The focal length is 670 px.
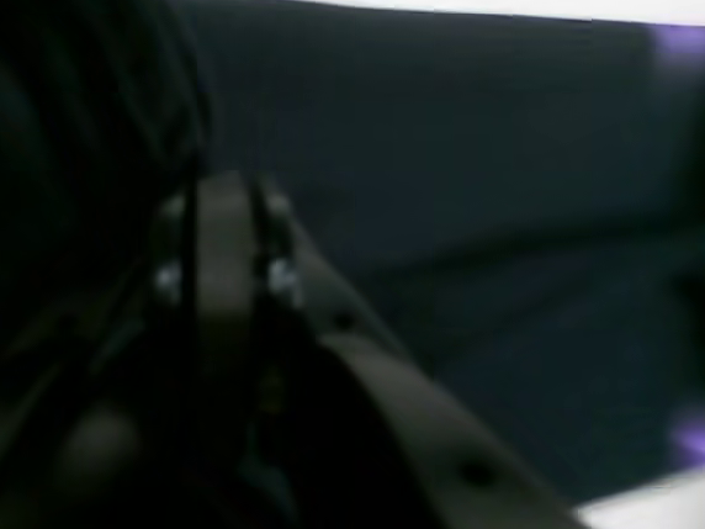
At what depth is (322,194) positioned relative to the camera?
194 millimetres

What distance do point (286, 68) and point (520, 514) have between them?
0.149m

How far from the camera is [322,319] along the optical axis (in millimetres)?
87

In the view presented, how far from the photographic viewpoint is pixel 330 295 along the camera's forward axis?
0.304 ft

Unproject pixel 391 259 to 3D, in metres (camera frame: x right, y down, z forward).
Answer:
(0.010, -0.002, 0.205)

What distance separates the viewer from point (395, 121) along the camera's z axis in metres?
0.208

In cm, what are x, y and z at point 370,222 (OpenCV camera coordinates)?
(0.4, -1.3, 20.2)

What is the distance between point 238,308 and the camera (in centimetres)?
9.4

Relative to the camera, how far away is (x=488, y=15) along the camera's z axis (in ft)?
0.775

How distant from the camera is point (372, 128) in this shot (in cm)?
20.3

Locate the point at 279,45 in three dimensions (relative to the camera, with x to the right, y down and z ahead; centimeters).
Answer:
(-2.1, -6.3, 18.8)

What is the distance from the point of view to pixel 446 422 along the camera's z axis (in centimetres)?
7.3

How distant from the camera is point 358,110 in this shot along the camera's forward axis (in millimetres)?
200
